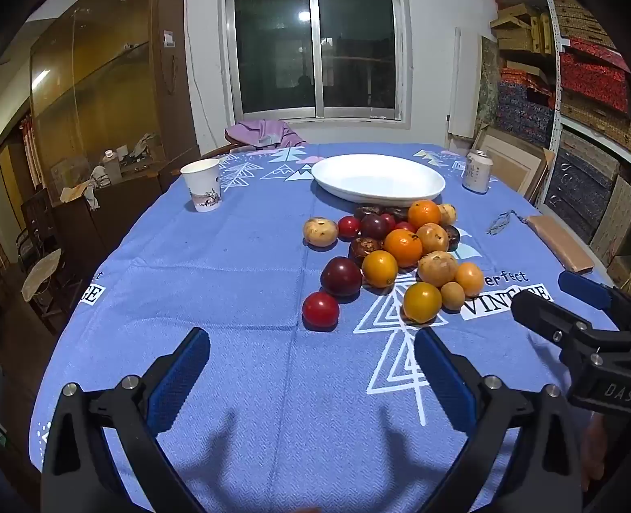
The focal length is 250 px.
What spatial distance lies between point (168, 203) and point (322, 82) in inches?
53.51

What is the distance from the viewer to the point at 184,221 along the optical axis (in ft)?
1.272

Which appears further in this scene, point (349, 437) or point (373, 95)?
point (373, 95)

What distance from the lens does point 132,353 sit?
0.604 ft

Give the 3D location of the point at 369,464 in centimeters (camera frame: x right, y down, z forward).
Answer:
(3.7, 13.8, 12.0)

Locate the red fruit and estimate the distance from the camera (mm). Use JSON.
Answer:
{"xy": [320, 310], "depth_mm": 210}

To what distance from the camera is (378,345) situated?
19.9 centimetres

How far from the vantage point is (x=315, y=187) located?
0.472m

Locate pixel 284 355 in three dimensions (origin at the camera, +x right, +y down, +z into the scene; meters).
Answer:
(-0.025, 0.082, 0.195)

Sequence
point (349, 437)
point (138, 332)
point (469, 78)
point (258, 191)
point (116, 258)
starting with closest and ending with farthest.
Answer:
1. point (349, 437)
2. point (138, 332)
3. point (116, 258)
4. point (258, 191)
5. point (469, 78)

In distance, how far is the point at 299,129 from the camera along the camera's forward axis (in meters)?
1.423

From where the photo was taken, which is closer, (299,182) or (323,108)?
(299,182)

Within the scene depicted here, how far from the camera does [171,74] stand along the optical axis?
0.895 m

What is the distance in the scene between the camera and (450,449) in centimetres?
11.7

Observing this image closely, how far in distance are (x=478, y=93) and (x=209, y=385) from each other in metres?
1.975

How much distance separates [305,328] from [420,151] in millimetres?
703

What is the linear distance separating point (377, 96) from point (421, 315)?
5.448 feet

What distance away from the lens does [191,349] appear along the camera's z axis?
0.086 metres
